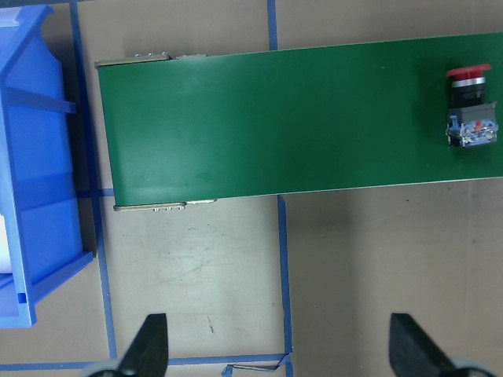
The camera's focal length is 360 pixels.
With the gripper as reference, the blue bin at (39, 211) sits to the left.
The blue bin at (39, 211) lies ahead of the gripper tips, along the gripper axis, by 0.222 m.
